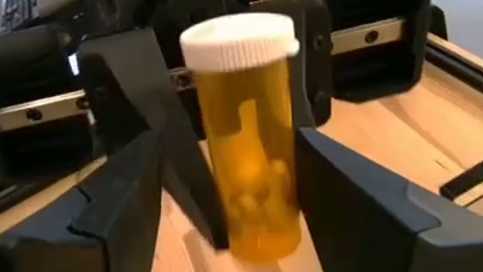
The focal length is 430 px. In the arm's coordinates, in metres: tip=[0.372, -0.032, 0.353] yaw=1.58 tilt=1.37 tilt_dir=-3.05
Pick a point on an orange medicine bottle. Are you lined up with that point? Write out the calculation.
Orange medicine bottle: pixel (240, 46)
Where the gripper would land if lowered vertically: (235, 146)
Gap right in the picture ≈ 0.011 m
Gap up in the picture ≈ -0.004 m
Picture right, in the arm's axes = (cos(yaw), sin(yaw)) = (cos(1.58), sin(1.58)) = (-0.009, 1.000)
Picture up, in the arm's axes = (-sin(yaw), cos(yaw)) = (-1.000, -0.009)
Move = gap right × picture right + gap up × picture up = 0.011 × (-0.009, 1.000) + (-0.004) × (-1.000, -0.009) = (0.004, 0.011) m
New position = tip + move = (0.372, -0.032) + (0.004, 0.011) = (0.376, -0.021) m
Distance to move = √(0.004² + 0.011²) = 0.012 m
Lined up (within 0.02 m)? 0.012 < 0.02, so yes
